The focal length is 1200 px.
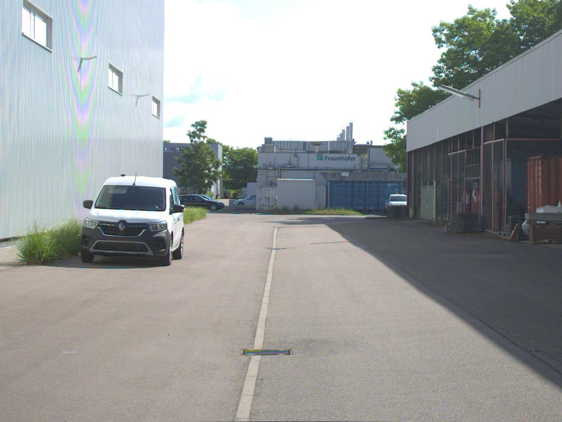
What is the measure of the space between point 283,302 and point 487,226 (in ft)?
88.3

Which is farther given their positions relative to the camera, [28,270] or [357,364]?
[28,270]

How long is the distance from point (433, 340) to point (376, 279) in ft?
29.2

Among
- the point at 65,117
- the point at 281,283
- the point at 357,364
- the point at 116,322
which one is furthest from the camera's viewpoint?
the point at 65,117

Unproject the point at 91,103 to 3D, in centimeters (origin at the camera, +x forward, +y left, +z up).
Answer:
(4200, 660, 371)

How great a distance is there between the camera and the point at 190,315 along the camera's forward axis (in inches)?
607

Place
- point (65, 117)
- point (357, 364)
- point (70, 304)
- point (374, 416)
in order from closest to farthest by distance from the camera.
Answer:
1. point (374, 416)
2. point (357, 364)
3. point (70, 304)
4. point (65, 117)

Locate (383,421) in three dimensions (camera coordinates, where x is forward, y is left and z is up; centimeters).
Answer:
(823, -70, -143)

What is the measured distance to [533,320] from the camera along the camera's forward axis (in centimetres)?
1415

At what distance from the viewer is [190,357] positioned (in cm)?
1161

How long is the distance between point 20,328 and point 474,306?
605 centimetres

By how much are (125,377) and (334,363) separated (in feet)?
6.75

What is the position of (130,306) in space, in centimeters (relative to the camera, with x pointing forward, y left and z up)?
(1603, 200, -127)

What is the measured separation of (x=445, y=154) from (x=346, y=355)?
161ft

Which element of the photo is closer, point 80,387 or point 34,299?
point 80,387

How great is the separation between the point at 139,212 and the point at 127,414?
1598cm

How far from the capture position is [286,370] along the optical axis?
430 inches

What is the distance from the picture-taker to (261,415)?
8.52 metres

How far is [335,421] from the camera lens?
838 centimetres

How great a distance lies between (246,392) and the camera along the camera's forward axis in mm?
9621

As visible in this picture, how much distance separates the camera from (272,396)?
9.38m

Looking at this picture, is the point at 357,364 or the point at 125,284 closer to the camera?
the point at 357,364

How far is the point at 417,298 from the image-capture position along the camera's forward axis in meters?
17.3
